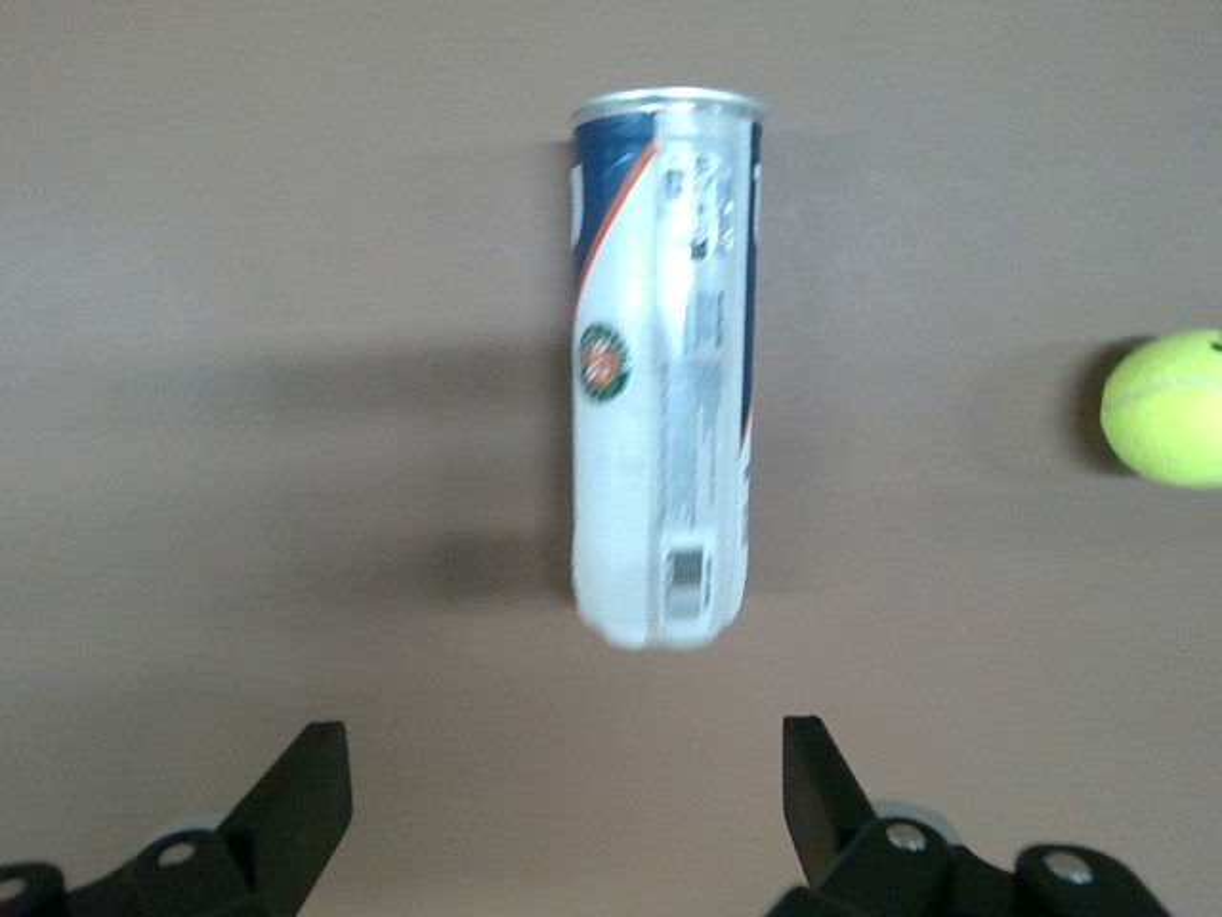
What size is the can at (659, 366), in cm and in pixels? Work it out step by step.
Real size ≈ 20.7 cm
Edges: (650, 645), (669, 88)
Apparent size = √((669 - 650)² + (645 - 88)²) = 557 px
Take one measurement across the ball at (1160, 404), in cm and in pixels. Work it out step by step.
Real size ≈ 6.1 cm
Edges: (1160, 339), (1160, 482)
Apparent size = 482 - 339 = 143 px
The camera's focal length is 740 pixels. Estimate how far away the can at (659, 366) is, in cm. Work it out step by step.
Distance = focal length · real size / apparent size = 740 · 20.7 / 557 = 27.5 cm
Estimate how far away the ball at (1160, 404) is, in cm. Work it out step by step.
Distance = focal length · real size / apparent size = 740 · 6.1 / 143 = 31.6 cm
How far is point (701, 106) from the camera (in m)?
0.253
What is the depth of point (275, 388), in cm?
34.4
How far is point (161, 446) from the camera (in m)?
0.349
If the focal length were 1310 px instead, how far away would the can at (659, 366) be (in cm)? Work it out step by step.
Distance = focal length · real size / apparent size = 1310 · 20.7 / 557 = 48.7 cm
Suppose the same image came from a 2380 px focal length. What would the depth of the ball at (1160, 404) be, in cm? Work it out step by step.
Distance = focal length · real size / apparent size = 2380 · 6.1 / 143 = 101.5 cm
